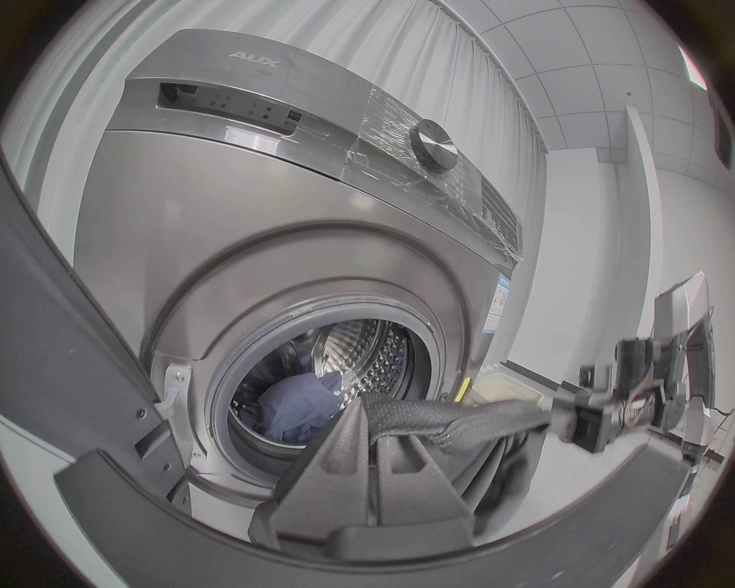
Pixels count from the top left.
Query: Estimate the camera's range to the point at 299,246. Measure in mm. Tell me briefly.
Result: The range from the camera to the point at 299,246 is 155 millimeters.
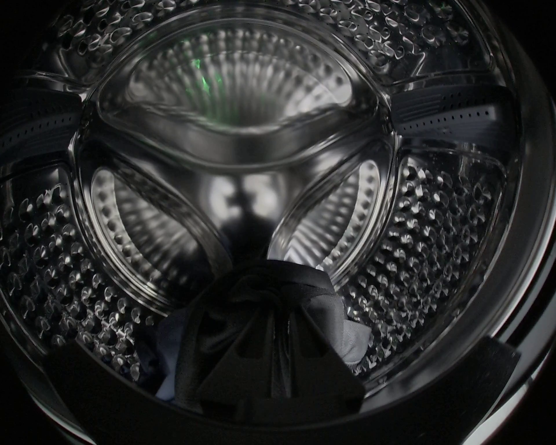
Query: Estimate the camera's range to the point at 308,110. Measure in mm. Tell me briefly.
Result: The range from the camera to the point at 308,110 is 144 millimeters.
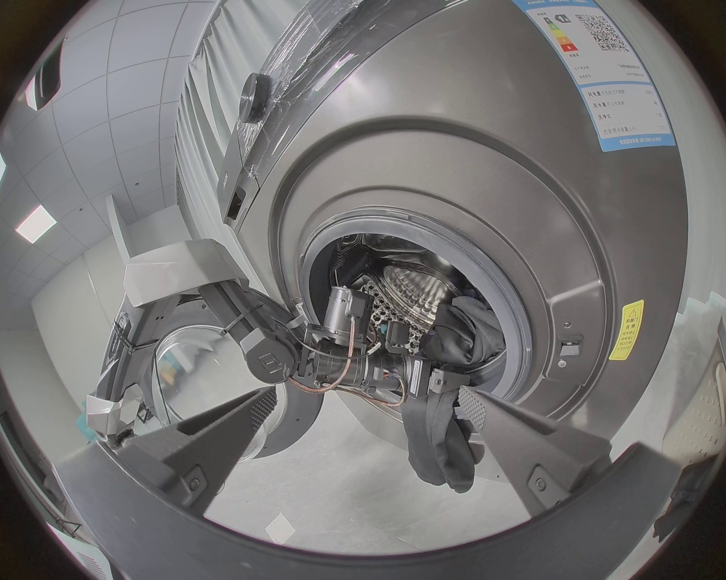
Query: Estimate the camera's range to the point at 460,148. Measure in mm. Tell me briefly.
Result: The range from the camera to the point at 460,148 is 95 millimeters.
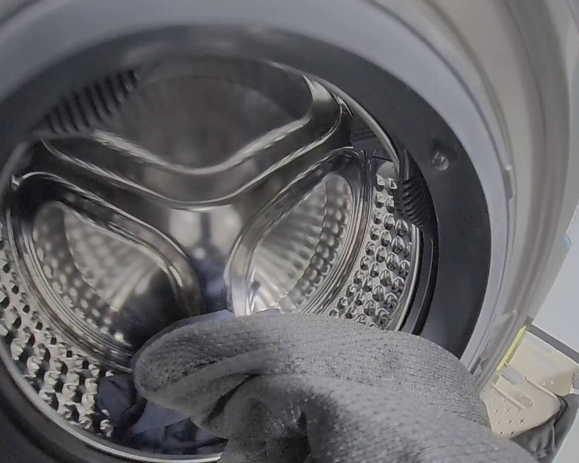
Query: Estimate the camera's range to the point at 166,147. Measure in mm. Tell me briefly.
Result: The range from the camera to the point at 166,147 is 313 millimeters.
